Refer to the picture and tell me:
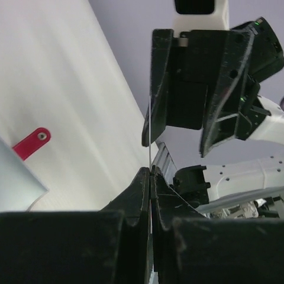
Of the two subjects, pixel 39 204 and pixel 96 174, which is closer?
pixel 39 204

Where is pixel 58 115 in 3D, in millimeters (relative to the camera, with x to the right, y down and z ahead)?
(-139, -45, 386)

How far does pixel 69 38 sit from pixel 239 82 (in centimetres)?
41.8

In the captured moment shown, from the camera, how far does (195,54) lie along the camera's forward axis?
0.229m

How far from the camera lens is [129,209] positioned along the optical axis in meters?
0.079

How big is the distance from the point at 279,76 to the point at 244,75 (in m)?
0.524

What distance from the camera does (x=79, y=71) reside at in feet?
1.624

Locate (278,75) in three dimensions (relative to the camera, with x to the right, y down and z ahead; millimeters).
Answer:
(385, -188, 635)

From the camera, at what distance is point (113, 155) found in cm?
50.2

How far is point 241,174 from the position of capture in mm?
469

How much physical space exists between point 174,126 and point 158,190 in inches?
6.74

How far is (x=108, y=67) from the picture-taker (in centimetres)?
64.1

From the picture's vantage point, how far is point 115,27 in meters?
0.731

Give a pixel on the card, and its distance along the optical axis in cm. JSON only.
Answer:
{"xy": [149, 133], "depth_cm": 19.7}

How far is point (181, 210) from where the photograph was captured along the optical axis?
0.259 ft

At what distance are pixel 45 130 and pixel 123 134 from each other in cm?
29.6

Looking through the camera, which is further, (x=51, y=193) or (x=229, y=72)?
(x=51, y=193)

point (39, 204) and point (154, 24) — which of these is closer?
point (39, 204)
